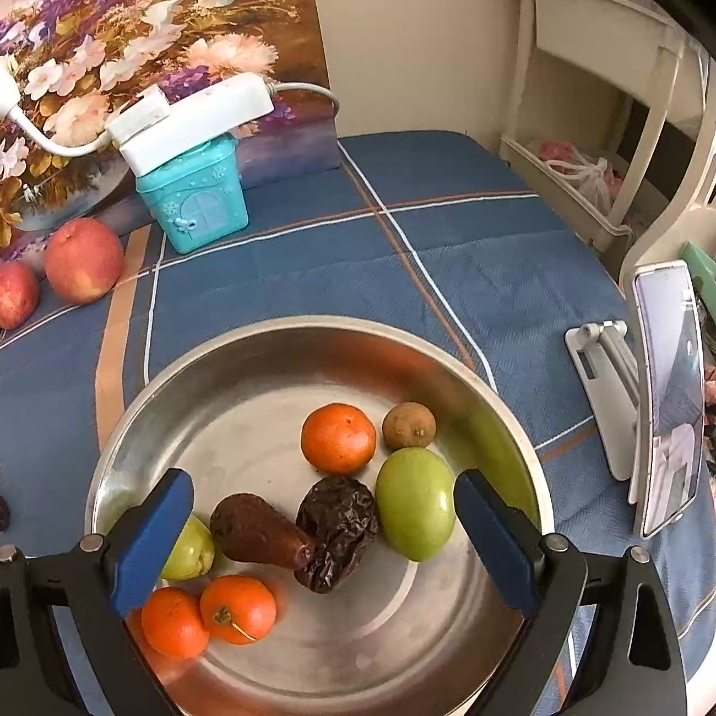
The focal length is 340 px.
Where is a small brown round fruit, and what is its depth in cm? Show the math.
Position in the image: (410, 423)
Opposite edges: (382, 428), (435, 422)
Size in the image = √((435 - 382)² + (428 - 422)²) = 53 px
True size ≈ 2.6 cm
Depth = focal length × true size / size in the image = 340 × 2.6 / 53 = 16.7 cm
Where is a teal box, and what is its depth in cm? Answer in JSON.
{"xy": [192, 195], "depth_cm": 21.5}
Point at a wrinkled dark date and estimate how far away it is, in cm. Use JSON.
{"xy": [339, 510], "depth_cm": 13.4}
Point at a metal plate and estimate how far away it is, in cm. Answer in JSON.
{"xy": [406, 637], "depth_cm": 12.9}
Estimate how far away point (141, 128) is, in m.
0.16
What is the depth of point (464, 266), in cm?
22.5
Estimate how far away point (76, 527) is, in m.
0.16
